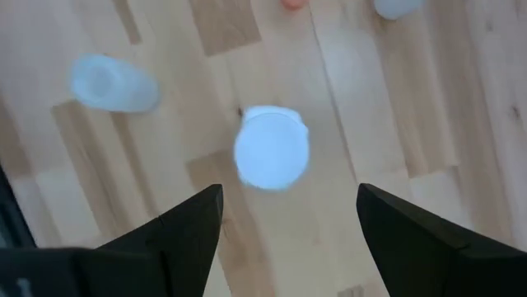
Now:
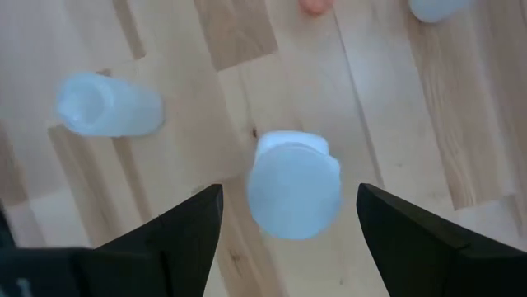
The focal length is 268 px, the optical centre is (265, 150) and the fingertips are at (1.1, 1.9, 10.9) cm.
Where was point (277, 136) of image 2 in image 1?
[259, 108]
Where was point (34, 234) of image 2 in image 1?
[39, 208]
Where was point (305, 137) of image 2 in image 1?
[282, 109]
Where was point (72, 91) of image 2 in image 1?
[81, 68]
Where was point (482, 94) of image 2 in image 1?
[431, 81]
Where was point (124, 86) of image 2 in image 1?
[128, 67]
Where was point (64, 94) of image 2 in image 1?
[73, 71]
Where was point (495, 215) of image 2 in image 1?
[442, 185]
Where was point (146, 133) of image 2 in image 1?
[143, 110]
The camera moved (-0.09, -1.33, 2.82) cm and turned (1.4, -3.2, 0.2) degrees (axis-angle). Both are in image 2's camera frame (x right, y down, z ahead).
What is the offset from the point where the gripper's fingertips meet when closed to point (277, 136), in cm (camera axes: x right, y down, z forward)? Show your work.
Same point in image 1: (259, 108)
Lens distortion: small
Corrected for the turn = (259, 108) rotated by (-1.4, 3.2, -0.2) degrees = (274, 115)
Parallax in y = 115 − 136 = -21 px
Pixels from centre = 115 − 150 = -35 px
Depth = (focal length × move down − pixels from centre × move ahead) ÷ parallax = (268 × (-1.33) − (-35) × 2.82) ÷ (-21) = (-356.44 − (-98.7)) ÷ (-21) = -257.74 ÷ (-21) = 12.3 cm
Right of the camera = (x − centre x) × depth ÷ focal length = (277 − 265) × 12.3 ÷ 268 = 0.6 cm
Down from the camera = (y − centre y) × depth ÷ focal length = (136 − 150) × 12.3 ÷ 268 = -0.6 cm
From the fingertips = (right, down, depth) − fingertips = (0.6, -0.6, 12.3) − (1.1, 1.9, 10.9) = (-0.5, -2.5, 1.4) cm
Would closing now pinch that exact spot? no
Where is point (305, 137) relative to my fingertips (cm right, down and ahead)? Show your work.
Same point in image 1: (282, 109)
Lens distortion: small
Corrected for the turn = (282, 109) rotated by (-1.4, 3.2, -0.2) degrees = (297, 115)
Parallax in y = 115 − 137 = -22 px
Pixels from centre = 115 − 150 = -35 px
Depth = (focal length × move down − pixels from centre × move ahead) ÷ parallax = (268 × (-1.33) − (-35) × 2.82) ÷ (-22) = (-356.44 − (-98.7)) ÷ (-22) = -257.74 ÷ (-22) = 11.7 cm
Right of the camera = (x − centre x) × depth ÷ focal length = (305 − 265) × 11.7 ÷ 268 = 1.7 cm
Down from the camera = (y − centre y) × depth ÷ focal length = (137 − 150) × 11.7 ÷ 268 = -0.6 cm
From the fingertips = (right, down, depth) − fingertips = (1.7, -0.6, 11.7) − (1.1, 1.9, 10.9) = (0.6, -2.5, 0.8) cm
Would closing now pinch that exact spot? no
